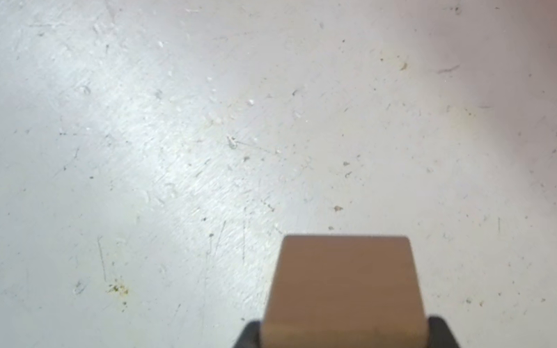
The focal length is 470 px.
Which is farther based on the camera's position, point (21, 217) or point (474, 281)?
point (21, 217)

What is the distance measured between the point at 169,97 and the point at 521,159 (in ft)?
0.532

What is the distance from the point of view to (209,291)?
24.5cm

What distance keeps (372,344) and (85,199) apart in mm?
186

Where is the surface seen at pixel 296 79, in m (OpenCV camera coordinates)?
(0.008, -0.040, 0.207)

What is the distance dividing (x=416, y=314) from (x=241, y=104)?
5.64 inches

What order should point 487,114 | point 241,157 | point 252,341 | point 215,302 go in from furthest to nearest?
1. point 215,302
2. point 241,157
3. point 487,114
4. point 252,341

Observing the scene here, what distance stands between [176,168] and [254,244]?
0.049 m

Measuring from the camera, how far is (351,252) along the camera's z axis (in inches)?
4.22

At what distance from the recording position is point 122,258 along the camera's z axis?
24.6 centimetres

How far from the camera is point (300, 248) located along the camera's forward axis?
0.110 metres

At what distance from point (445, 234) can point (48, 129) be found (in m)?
0.187

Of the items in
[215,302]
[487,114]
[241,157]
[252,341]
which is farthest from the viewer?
[215,302]

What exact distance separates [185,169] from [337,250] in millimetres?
133

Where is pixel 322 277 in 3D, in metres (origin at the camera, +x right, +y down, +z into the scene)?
(0.010, 0.019, 0.100)

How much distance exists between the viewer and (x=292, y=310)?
0.301 feet

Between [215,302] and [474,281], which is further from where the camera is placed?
[215,302]

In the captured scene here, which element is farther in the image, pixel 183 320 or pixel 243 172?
pixel 183 320

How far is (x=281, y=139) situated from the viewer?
0.217 m

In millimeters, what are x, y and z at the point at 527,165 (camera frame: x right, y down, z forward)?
(114, -3, 203)

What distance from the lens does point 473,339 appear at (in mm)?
233

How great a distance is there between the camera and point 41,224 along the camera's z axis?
246mm

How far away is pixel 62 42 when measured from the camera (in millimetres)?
217
